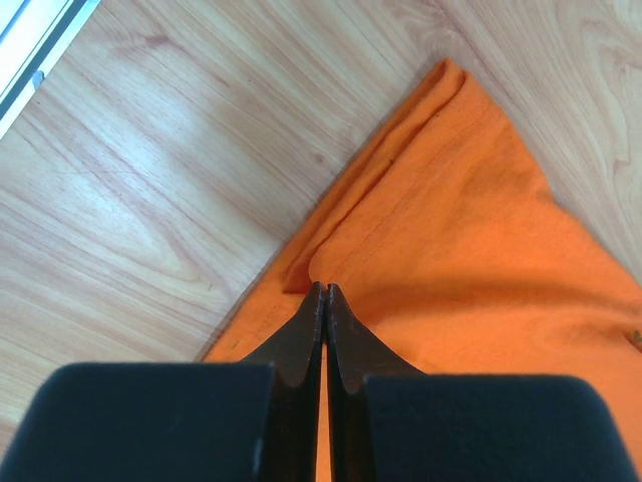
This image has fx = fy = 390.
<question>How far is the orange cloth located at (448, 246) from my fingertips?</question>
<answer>It measures 6.6 cm.</answer>
